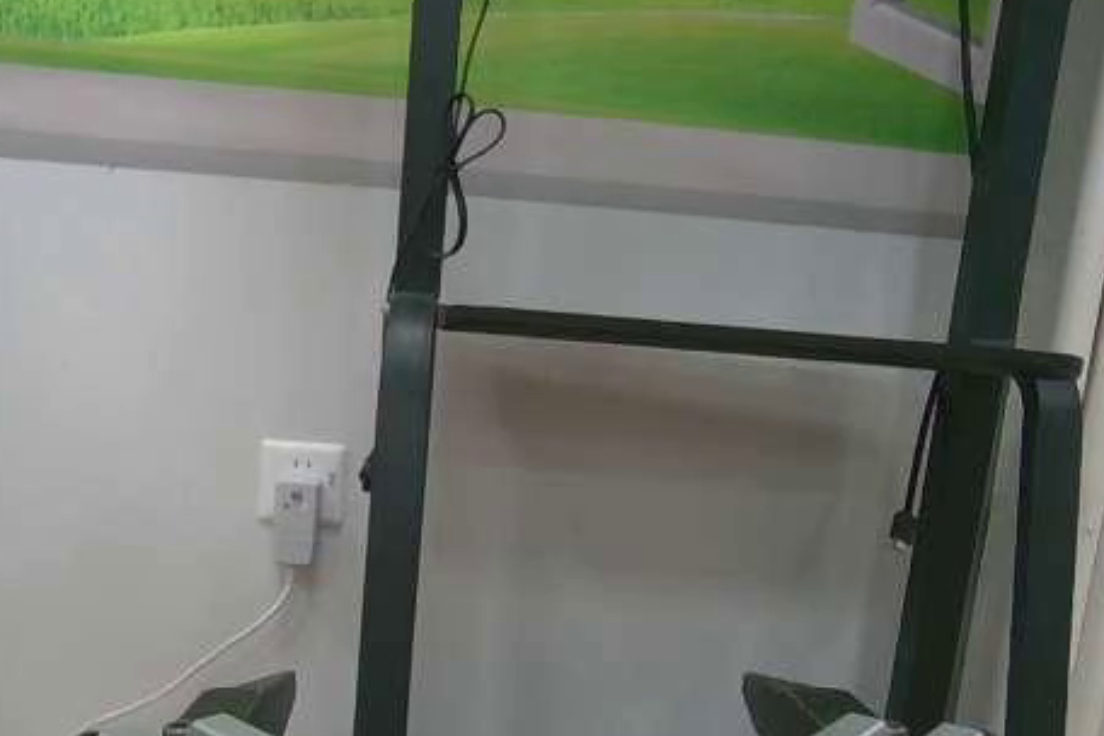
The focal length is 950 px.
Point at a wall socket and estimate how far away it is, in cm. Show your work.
Location: (289, 461)
Endpoints: (261, 478), (345, 485)
Size in the image = √((345 - 261)² + (485 - 478)²) = 84 px
Real size ≈ 8.6 cm
Depth = focal length · real size / size in the image = 950 · 8.6 / 84 = 97.3 cm
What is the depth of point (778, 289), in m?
0.980
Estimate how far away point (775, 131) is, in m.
0.948
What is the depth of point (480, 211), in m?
0.941
